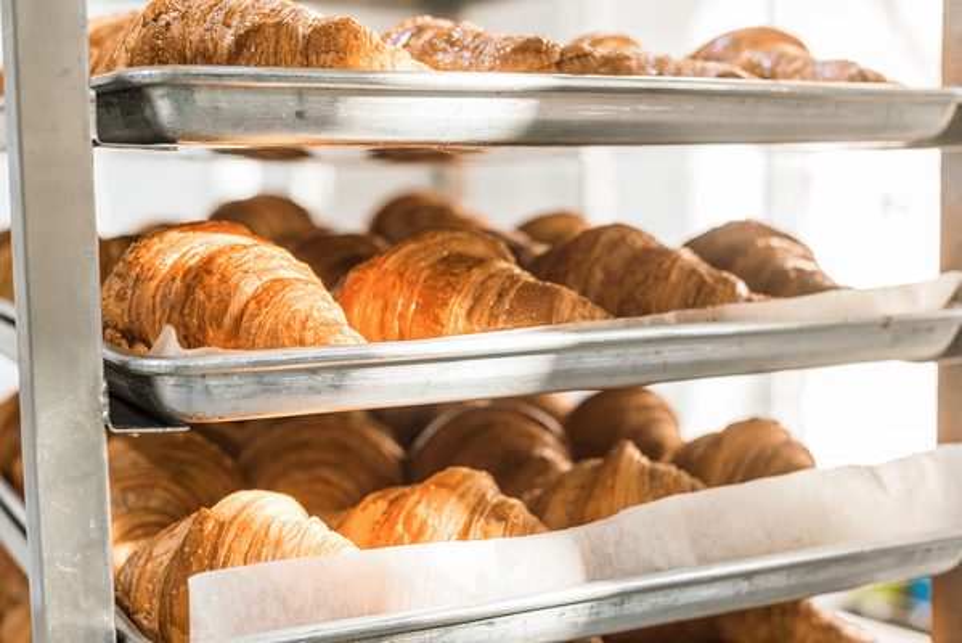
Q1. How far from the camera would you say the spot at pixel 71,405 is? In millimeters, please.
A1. 550 mm.

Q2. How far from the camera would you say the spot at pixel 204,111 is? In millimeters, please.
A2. 539 mm.

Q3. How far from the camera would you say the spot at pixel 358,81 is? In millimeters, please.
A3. 556 mm.

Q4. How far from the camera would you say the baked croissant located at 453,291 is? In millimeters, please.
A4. 652 mm.

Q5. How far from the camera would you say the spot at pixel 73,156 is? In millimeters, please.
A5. 543 mm.

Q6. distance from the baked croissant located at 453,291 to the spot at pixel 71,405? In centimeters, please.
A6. 18.7 cm or so.

